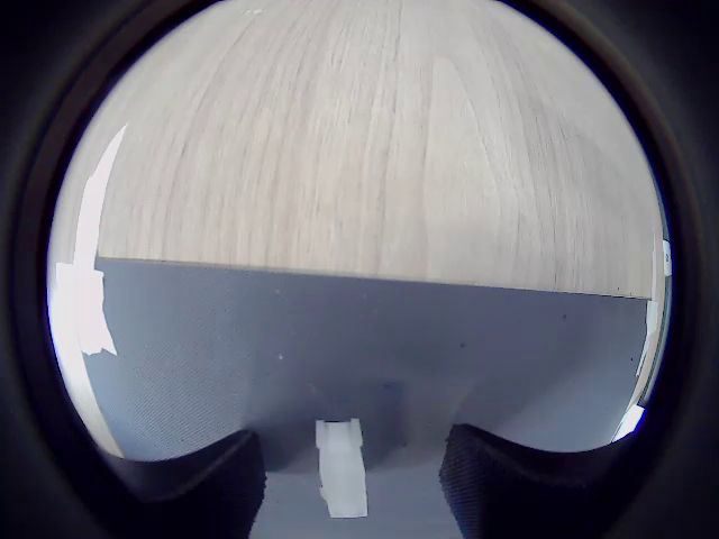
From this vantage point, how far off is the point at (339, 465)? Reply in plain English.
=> Measured from the camera, the point at (339, 465) is 62 mm away.
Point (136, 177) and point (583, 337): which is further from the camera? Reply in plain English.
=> Comparing point (136, 177) with point (583, 337), the object at greater depth is point (583, 337).
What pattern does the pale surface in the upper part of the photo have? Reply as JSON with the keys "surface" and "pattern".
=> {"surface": "pale surface in the upper part", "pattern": "wood grain"}
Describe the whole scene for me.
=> A round fisheye view looks down on a pale wood-grain surface with a dark grey mat covering the nearer part. Two dark gripper fingers reach in from the bottom, with a small white piece lying on the mat between them. More white pieces or strips show along the left edge, and a few bright bits are visible at the right edge.
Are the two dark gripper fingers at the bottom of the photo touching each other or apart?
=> Apart
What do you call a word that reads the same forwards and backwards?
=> A palindrome
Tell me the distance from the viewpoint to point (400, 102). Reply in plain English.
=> In this image, the depth of point (400, 102) is roughly 77 mm.
